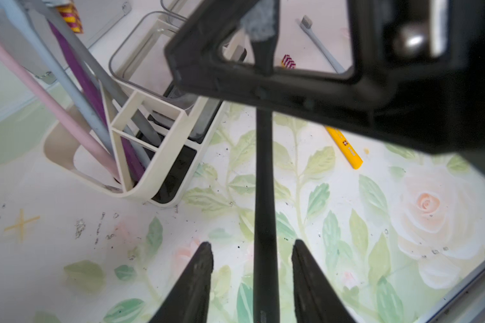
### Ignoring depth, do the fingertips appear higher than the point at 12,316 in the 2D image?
yes

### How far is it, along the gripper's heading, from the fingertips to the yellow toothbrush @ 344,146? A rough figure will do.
188 mm

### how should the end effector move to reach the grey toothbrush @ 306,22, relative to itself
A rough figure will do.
88 mm right, 80 mm up and 337 mm forward

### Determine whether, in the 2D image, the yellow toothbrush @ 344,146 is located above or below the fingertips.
above

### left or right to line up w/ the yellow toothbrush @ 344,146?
right

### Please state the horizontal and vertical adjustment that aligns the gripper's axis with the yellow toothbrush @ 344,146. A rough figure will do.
122 mm right and 57 mm down

